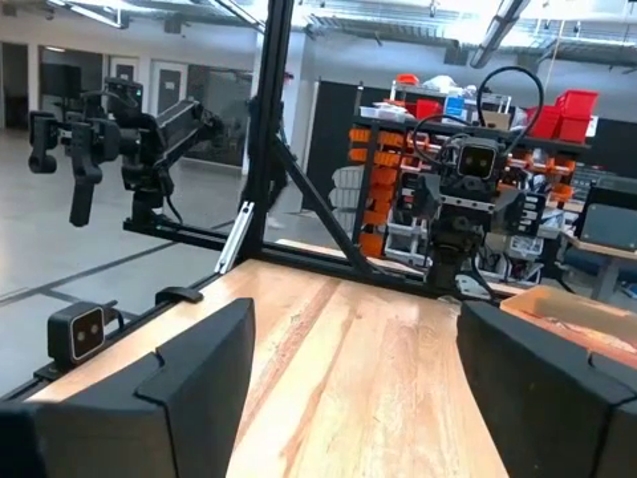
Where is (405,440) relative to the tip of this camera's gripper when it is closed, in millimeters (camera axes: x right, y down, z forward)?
(70, 165, 280)

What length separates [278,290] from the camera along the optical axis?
70.3 centimetres

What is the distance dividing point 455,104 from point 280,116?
2128 mm

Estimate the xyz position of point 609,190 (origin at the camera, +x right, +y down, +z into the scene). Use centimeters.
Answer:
(142.8, -23.7, 210.2)

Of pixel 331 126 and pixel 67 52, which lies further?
pixel 67 52

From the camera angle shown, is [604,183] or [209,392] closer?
[209,392]

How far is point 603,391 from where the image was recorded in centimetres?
6.1

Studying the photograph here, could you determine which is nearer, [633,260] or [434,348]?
[434,348]

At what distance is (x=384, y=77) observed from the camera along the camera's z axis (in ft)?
16.282

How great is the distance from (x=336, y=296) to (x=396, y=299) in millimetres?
109

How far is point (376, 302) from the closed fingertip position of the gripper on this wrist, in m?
0.621

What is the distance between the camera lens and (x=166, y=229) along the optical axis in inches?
35.17

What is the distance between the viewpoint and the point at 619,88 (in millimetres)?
4353

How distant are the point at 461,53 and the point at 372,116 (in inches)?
109.81

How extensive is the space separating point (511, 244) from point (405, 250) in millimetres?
612

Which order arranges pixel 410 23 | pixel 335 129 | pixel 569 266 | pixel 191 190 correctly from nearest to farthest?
pixel 569 266, pixel 335 129, pixel 191 190, pixel 410 23

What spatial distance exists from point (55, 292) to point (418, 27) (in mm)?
4422

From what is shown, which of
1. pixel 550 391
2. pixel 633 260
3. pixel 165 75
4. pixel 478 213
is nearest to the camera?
pixel 550 391

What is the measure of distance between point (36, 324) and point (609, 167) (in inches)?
160.11

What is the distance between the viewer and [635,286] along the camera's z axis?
297.1 centimetres

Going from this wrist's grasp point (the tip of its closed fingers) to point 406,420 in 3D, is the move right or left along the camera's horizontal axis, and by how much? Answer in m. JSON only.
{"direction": "right", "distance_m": 0.077}

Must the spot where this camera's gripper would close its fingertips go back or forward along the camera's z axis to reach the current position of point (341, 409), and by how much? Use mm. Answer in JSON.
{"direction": "forward", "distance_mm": 311}

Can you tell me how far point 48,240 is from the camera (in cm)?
321.3

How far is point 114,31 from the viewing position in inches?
196.95

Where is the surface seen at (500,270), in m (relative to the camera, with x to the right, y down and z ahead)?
(1.020, 0.175, 2.403)

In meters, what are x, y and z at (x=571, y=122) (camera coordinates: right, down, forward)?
(1.250, -0.574, 2.120)

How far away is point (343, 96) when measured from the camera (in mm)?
4107
